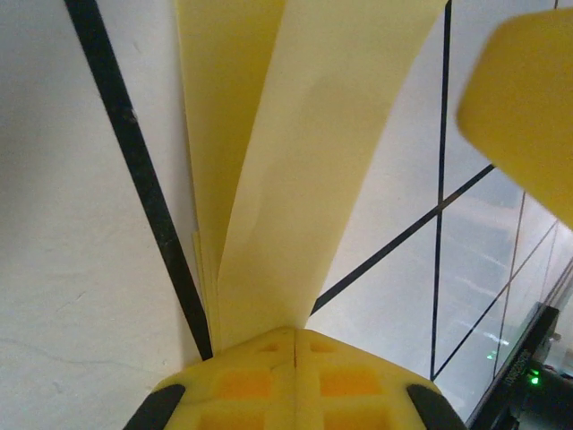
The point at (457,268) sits 6.4 in from the camera.
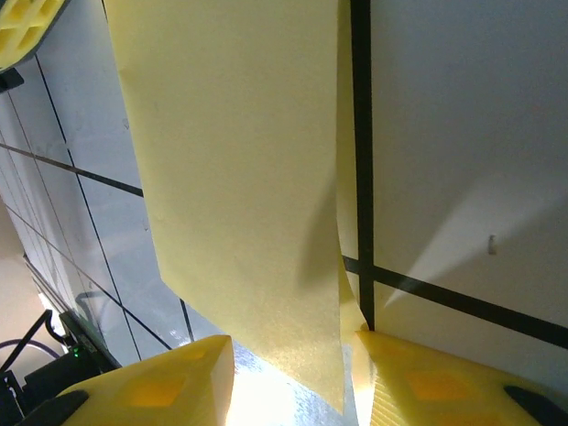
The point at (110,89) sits 5.6 in from the camera.
